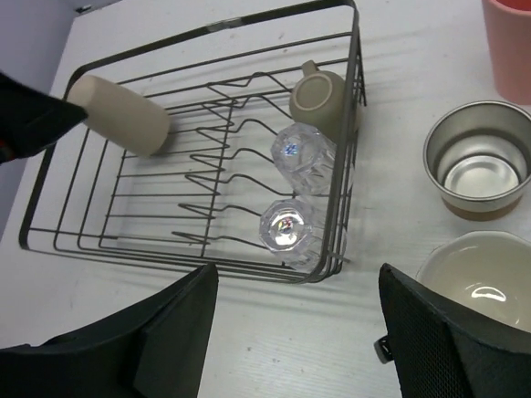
**Scanning the photo from top to bottom, do you reach the grey-olive cup at (321,97) before the metal cup at (484,159)?
a) yes
b) no**
a)

**If this image were rotated 180 degrees, which side of the metal cup at (484,159) would the gripper be on, left or right?
a) left
b) right**
b)

**Sorting by position in the frame with the lowest in the image listed first, which of the grey-olive cup at (321,97) or the metal cup at (484,159) comes first?
a) the grey-olive cup
b) the metal cup**
b)

**Would packing the tan cup at (123,118) away shrink the tally of items right of the gripper in the camera's view?
a) yes
b) no**
b)

**As the camera sees it, on which side, right or left, is the grey-olive cup at (321,97) free to be touched without a sideways swipe also catching the tan cup at (123,118)?
a) right
b) left**
a)

**To centre the metal cup at (484,159) by extending the frame, which side should I extend, left or right?
a) right
b) left**
a)

